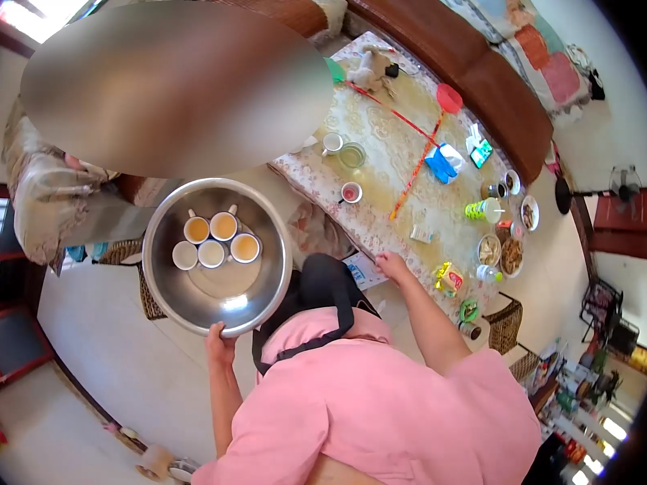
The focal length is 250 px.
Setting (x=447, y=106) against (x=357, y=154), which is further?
(x=447, y=106)

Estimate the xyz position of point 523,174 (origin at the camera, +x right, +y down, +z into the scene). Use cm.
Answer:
(129.9, -42.4, 116.2)

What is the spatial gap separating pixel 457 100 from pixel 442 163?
40.4cm

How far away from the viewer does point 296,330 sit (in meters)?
0.449

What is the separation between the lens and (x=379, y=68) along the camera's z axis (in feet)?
2.663

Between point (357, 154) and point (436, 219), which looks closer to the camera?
point (357, 154)

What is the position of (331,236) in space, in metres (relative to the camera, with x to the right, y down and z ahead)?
(0.044, -0.034, 1.394)

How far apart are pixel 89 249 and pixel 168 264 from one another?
4.061ft

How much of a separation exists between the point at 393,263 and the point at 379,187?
379mm

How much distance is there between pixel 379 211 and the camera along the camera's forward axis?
0.906 metres

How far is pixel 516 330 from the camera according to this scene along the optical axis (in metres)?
1.346

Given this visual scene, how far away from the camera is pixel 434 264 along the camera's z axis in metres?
0.950

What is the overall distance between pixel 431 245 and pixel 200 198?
0.842 meters

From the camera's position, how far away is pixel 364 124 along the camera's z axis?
2.876 ft

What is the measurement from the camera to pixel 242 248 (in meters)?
0.599

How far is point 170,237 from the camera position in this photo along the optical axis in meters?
0.519

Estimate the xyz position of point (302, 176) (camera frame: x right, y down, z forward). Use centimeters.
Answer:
(-7.3, -23.7, 86.8)

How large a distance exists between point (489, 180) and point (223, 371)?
123.8cm

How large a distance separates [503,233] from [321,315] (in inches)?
39.58

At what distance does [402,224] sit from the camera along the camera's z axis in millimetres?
919
